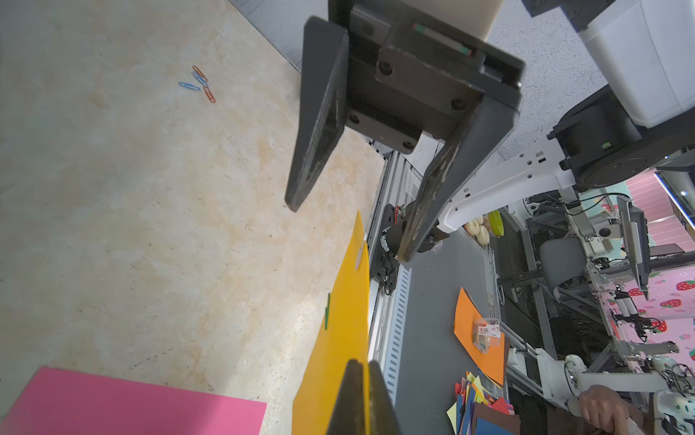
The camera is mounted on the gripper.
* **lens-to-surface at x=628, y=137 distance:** 27.2 cm
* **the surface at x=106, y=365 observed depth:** 23.0 cm
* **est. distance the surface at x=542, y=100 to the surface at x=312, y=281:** 64.5 cm
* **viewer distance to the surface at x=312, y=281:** 40.3 cm
